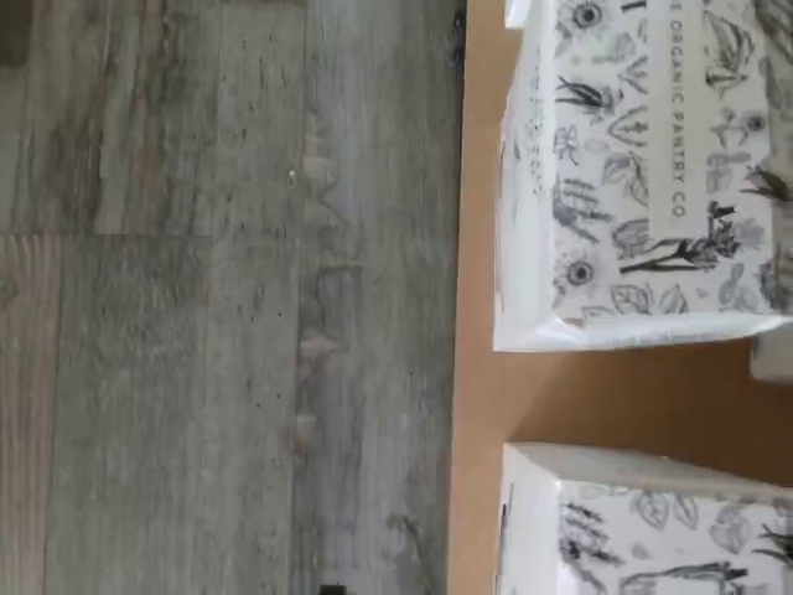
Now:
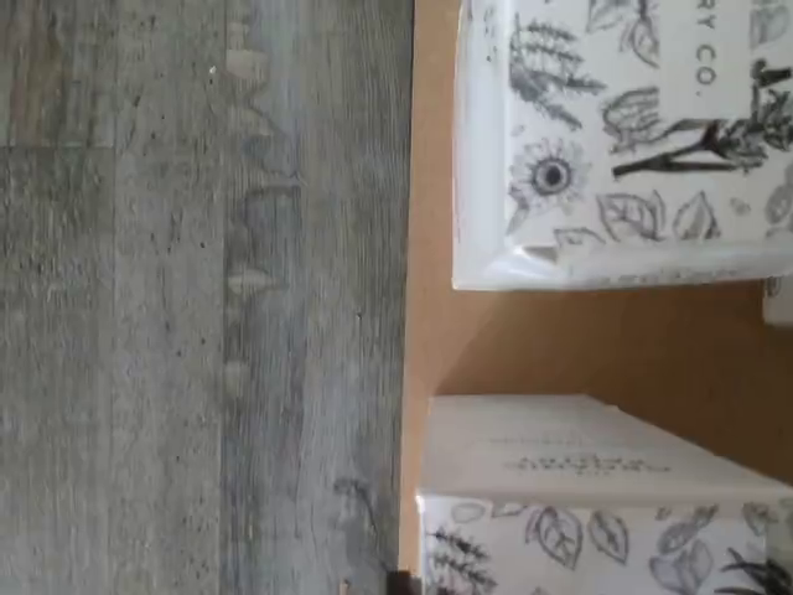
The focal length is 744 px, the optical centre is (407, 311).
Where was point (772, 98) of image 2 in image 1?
[721, 225]
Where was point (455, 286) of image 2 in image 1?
[495, 348]
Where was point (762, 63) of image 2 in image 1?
[715, 203]
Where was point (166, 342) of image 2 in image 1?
[247, 396]
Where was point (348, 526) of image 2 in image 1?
[399, 558]
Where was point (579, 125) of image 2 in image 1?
[597, 241]
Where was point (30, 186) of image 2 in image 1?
[139, 266]
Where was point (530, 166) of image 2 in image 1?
[566, 267]
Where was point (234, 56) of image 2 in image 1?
[310, 162]
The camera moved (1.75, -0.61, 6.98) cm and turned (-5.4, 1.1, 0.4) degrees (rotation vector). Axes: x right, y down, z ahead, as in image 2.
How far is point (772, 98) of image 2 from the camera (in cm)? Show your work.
Same point in image 1: (721, 225)
Lens distortion: small
With the camera's turn undone = (721, 225) rotated by (5.4, -1.1, -0.4) degrees = (708, 152)
Shift in x = 708 - 772 = -64 px
Pixels from centre = 708 - 407 = 301 px
Depth = (focal length * move right - pixels from centre * move ahead) / shift = (744 * 1.75 - 301 * 6.98) / (-64) = (1302 - 2100.98) / (-64) = -798.98 / (-64) = 12.5 cm
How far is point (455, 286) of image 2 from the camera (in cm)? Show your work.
Same point in image 1: (495, 348)
Lens distortion: small
With the camera's turn undone = (495, 348) rotated by (5.4, -1.1, -0.4) degrees = (481, 277)
Shift in x = 481 - 455 = 26 px
Pixels from centre = 481 - 407 = 74 px
Depth = (focal length * move right - pixels from centre * move ahead) / shift = (744 * 1.75 - 74 * 6.98) / 26 = (1302 - 516.52) / 26 = 785.48 / 26 = 30.2 cm
